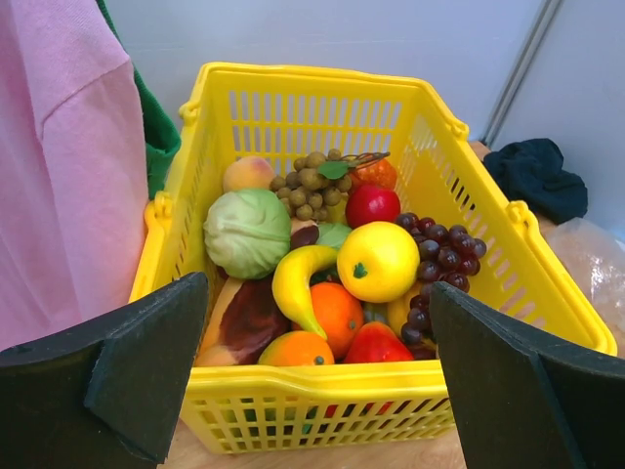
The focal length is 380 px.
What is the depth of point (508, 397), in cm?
8.6
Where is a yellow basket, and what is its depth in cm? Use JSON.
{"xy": [276, 112], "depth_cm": 54.7}
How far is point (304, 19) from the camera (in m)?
0.599
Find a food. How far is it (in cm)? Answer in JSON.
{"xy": [248, 222], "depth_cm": 37.6}
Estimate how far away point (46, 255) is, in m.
0.282
